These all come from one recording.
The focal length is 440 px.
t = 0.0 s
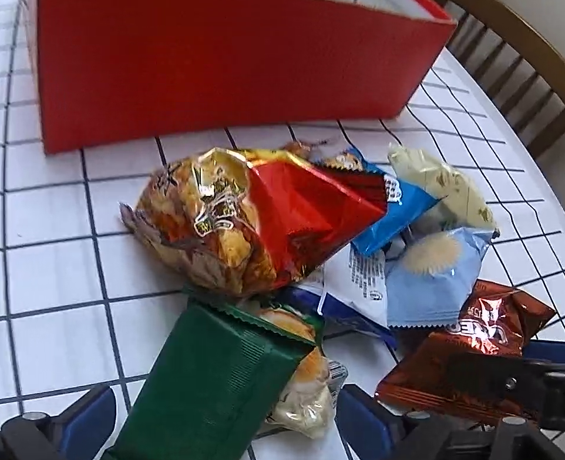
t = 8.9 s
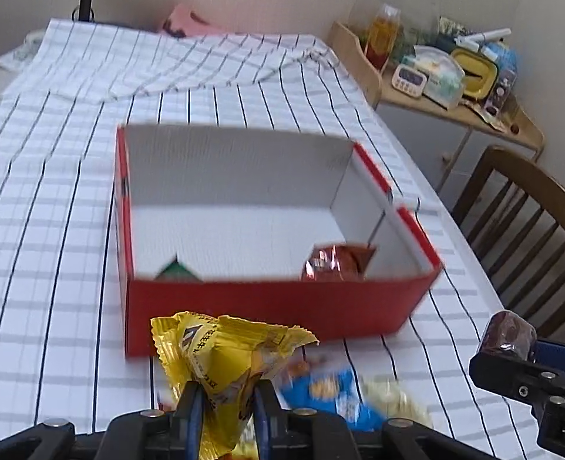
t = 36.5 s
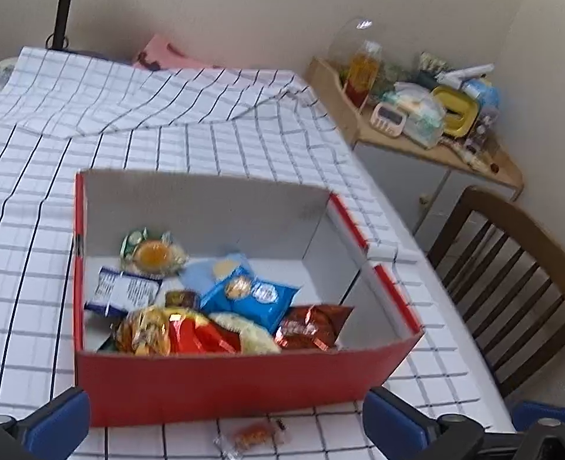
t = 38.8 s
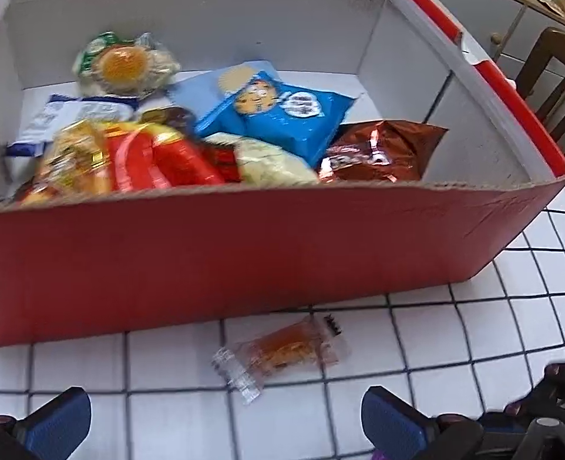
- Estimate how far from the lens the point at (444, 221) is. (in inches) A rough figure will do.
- 7 inches
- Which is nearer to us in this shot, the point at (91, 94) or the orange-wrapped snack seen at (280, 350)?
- the orange-wrapped snack seen at (280, 350)
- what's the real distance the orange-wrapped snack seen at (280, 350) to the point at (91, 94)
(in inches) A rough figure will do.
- 8 inches
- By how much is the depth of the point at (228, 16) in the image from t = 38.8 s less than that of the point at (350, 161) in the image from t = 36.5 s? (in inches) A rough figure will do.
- 22 inches
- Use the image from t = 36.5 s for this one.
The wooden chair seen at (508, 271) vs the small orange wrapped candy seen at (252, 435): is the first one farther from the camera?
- yes
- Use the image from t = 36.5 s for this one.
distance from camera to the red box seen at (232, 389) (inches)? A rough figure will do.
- 12 inches
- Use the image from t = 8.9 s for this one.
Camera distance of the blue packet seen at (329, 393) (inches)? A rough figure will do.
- 13 inches
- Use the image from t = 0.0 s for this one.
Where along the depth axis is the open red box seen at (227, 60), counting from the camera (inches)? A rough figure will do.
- 9 inches
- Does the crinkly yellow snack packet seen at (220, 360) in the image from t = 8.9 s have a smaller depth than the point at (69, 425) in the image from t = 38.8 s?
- no
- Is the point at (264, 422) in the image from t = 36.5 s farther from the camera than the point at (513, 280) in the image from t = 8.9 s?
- no
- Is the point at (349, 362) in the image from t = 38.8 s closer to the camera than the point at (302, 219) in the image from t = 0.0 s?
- no
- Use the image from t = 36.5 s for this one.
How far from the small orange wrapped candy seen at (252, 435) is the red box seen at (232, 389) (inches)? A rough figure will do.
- 2 inches
